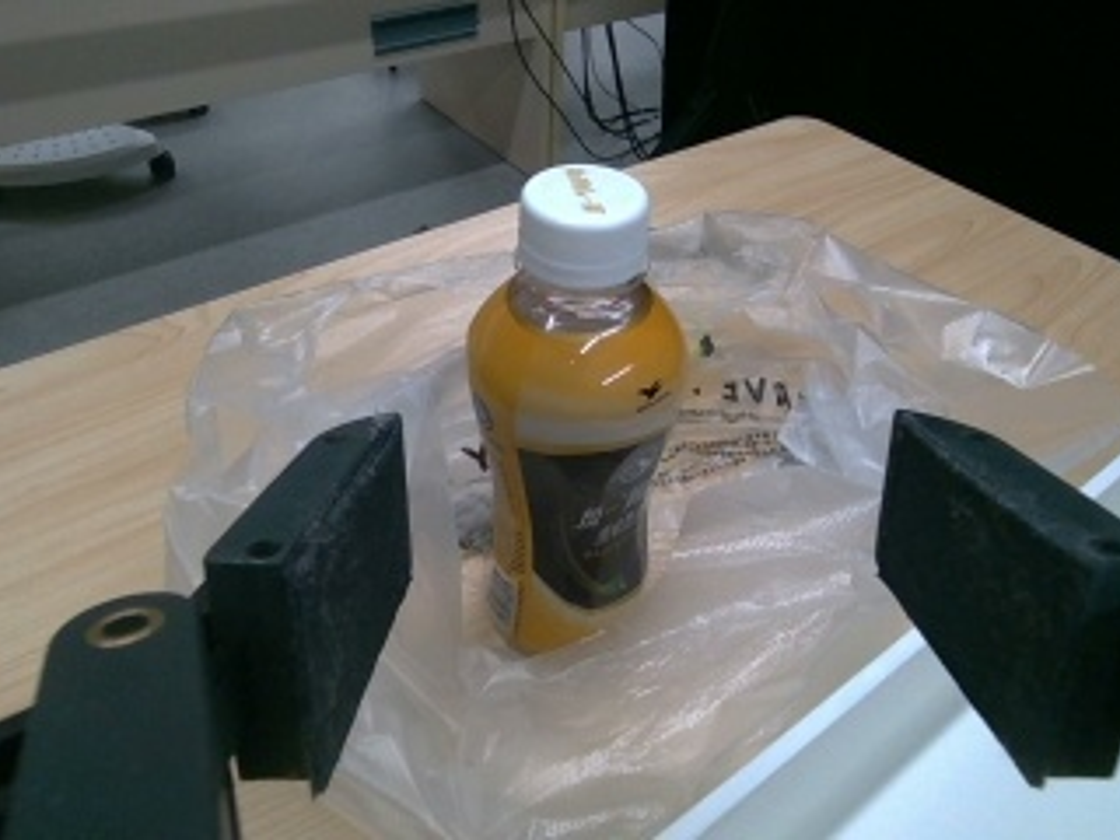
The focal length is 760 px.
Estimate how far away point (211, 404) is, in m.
0.22
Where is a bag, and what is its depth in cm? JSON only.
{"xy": [876, 351], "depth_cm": 31.6}
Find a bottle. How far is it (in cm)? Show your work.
Pixel: (579, 421)
Opposite edges: (478, 416), (681, 397)
Size in pixels = sqrt((681 - 478)^2 + (416 - 397)^2) = 204 px
Physical size ≈ 5.1 cm
Depth = focal length * physical size / size in pixels = 760 * 5.1 / 204 = 19.0 cm
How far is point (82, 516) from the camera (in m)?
0.30
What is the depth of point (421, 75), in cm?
199.4
